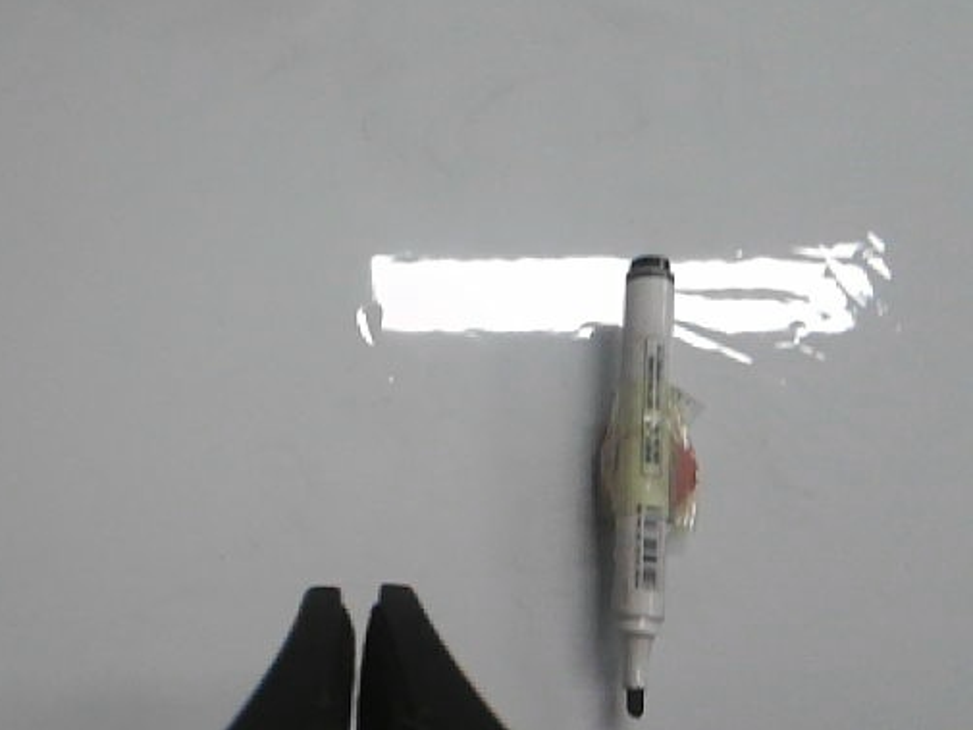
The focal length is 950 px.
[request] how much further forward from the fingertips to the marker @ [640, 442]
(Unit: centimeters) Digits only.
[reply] 16.5
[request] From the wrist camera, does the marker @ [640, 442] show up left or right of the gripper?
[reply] right
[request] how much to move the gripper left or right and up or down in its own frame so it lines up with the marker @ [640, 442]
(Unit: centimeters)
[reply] 8.8 right, 4.5 down
